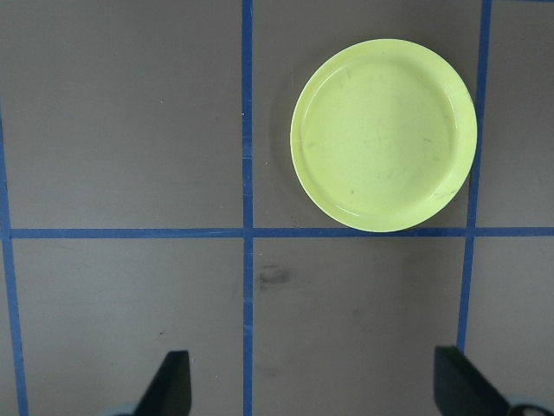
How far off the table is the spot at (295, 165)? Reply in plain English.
Its height is 0.017 m.

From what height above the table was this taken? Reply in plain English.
The camera is at 0.409 m.

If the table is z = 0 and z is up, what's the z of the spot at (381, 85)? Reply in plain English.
Its height is 0.000 m.

